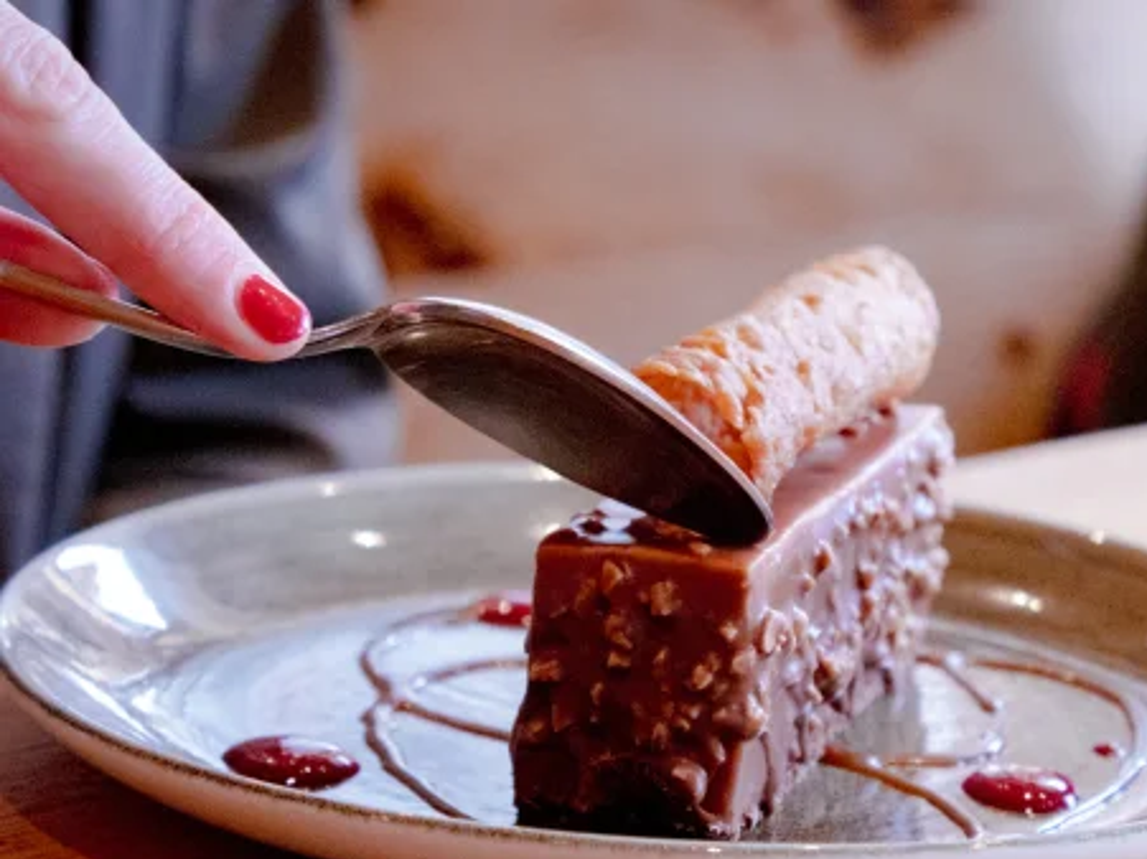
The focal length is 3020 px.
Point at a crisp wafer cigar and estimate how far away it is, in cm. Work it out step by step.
Location: (802, 359)
Edges: (687, 418), (932, 293)
Size in pixels = √((932 - 687)² + (418 - 293)²) = 275 px
True size ≈ 5.0 cm
Depth = focal length × true size / size in pixels = 3020 × 5.0 / 275 = 54.9 cm
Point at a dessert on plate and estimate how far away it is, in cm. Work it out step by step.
Location: (766, 616)
Edges: (598, 829), (914, 270)
Size in pixels = √((914 - 598)² + (829 - 270)²) = 642 px
True size ≈ 10.9 cm
Depth = focal length × true size / size in pixels = 3020 × 10.9 / 642 = 51.3 cm
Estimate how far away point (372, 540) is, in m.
0.61
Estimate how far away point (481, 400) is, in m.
0.50
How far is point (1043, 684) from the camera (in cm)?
57.8
